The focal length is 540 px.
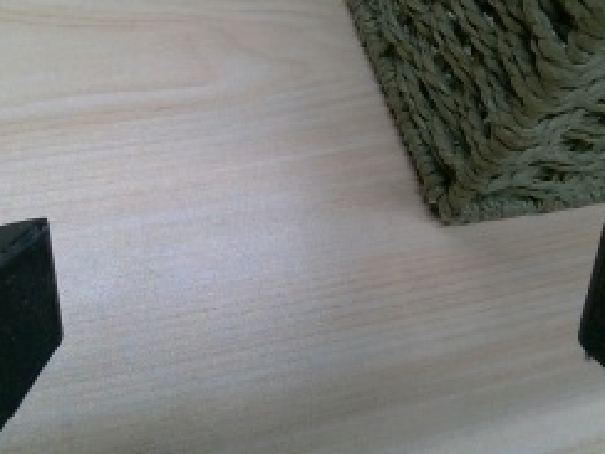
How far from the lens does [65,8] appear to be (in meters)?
0.170

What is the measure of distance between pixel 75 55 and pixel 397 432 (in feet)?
0.462

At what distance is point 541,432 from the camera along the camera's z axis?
13.2 centimetres

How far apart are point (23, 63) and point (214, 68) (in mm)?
57

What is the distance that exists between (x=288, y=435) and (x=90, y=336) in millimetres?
51

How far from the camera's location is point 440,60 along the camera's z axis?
0.489 feet

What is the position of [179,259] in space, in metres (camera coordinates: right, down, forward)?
(-0.031, 0.008, 0.136)

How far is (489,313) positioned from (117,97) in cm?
12.2

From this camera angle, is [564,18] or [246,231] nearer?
[564,18]

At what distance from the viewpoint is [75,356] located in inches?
4.70

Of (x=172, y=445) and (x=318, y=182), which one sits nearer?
(x=172, y=445)

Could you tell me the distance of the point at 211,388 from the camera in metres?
0.122

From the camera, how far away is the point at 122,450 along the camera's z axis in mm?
112

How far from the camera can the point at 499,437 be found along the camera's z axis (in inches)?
5.09

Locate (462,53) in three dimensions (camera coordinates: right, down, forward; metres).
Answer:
(0.040, -0.044, 0.139)

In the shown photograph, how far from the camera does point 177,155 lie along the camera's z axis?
15.1 centimetres

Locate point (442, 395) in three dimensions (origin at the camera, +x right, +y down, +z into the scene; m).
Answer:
(0.034, 0.041, 0.132)

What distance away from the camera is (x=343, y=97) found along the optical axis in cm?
17.4

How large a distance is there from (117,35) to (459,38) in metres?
0.104

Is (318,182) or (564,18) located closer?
(564,18)

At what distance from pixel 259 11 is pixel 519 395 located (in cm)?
14.5
